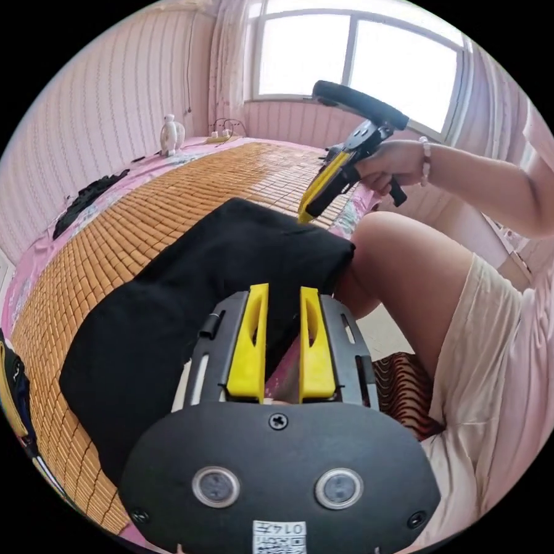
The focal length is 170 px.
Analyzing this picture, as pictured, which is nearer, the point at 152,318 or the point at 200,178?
the point at 152,318

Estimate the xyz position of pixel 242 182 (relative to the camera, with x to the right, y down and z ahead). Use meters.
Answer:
(-0.133, -0.360, 0.610)

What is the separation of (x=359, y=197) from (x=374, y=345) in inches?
30.67

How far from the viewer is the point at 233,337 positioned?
0.262 ft

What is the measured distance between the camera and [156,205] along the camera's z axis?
523 millimetres

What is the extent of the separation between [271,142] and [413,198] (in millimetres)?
1468

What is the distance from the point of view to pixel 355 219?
511mm

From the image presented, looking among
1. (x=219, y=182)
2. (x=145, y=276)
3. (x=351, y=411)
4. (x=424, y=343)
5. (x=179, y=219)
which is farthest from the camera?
(x=219, y=182)

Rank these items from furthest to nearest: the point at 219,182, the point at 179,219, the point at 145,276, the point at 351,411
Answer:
the point at 219,182 → the point at 179,219 → the point at 145,276 → the point at 351,411

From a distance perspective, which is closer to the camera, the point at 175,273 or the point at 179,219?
the point at 175,273

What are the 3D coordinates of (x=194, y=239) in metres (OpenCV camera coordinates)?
(-0.179, -0.081, 0.348)

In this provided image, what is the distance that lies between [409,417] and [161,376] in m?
0.38

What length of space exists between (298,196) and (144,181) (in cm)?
85.5

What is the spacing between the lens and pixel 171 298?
26.8 centimetres

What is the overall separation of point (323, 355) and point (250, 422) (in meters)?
0.04

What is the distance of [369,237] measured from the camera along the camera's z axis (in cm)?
33.9

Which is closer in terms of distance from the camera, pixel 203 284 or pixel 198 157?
pixel 203 284

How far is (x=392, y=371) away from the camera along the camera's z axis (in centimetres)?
24.0

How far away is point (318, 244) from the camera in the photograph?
323 mm

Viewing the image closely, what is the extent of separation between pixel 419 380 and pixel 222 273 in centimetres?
39.8

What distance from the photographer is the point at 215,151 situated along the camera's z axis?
1006 millimetres

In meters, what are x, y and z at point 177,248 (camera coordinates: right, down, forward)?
(-0.209, -0.061, 0.330)

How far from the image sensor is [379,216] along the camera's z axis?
0.34 meters
